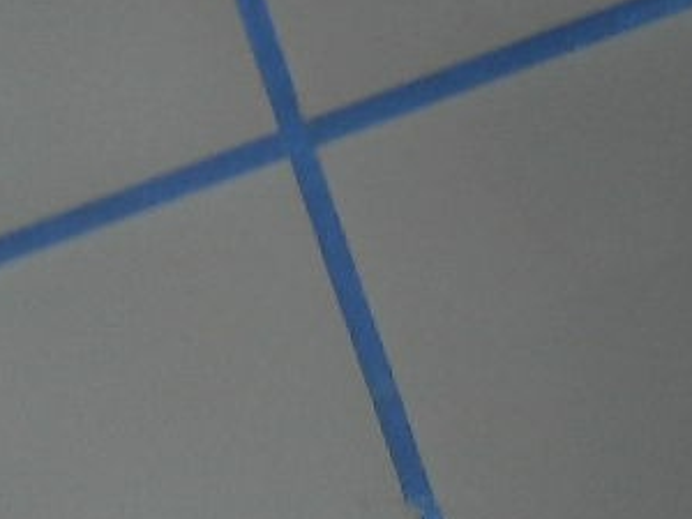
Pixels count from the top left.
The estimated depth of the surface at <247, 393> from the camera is 36 centimeters.
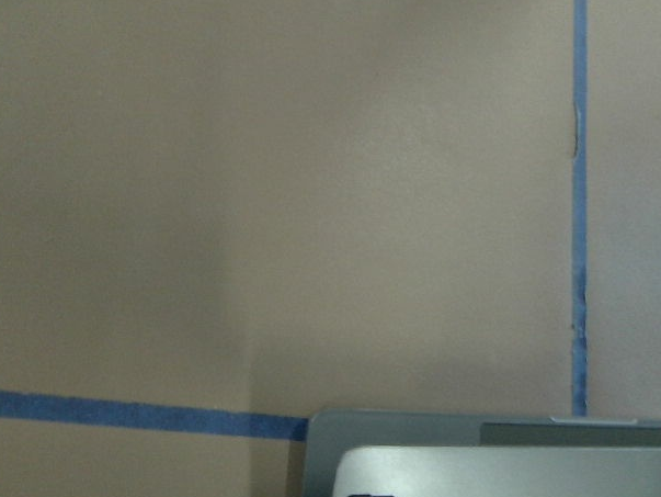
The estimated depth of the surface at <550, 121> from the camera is 30 centimeters.
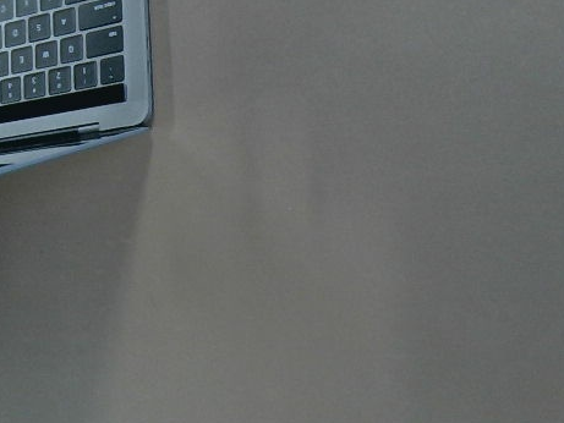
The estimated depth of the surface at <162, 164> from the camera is 33 centimeters.
